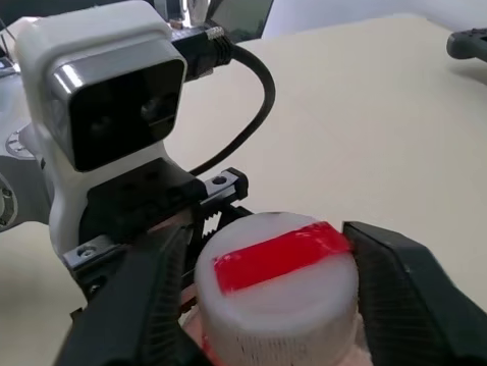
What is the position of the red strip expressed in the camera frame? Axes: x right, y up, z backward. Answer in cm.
(0.6, -1.6, -9.6)
